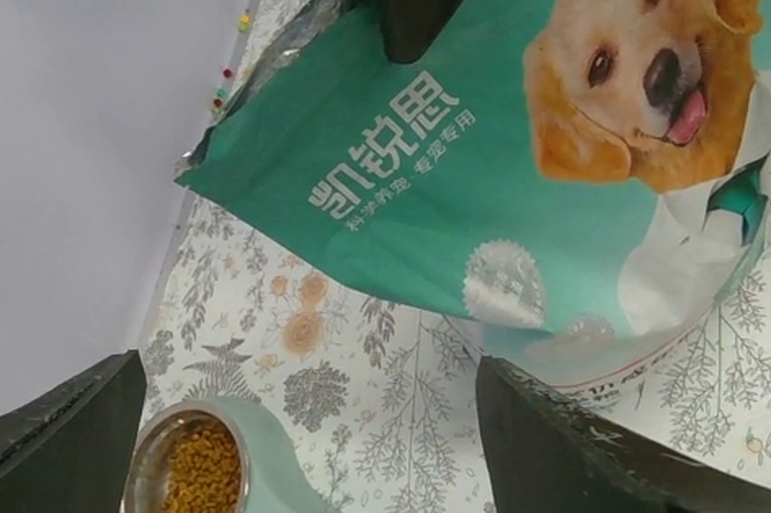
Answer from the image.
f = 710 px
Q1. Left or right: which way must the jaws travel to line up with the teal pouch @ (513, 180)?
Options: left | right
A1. right

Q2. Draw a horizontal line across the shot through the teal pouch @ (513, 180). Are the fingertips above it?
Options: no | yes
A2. no

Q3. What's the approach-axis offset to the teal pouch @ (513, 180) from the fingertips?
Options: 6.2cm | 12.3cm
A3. 12.3cm

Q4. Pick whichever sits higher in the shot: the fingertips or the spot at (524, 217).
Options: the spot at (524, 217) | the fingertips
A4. the spot at (524, 217)

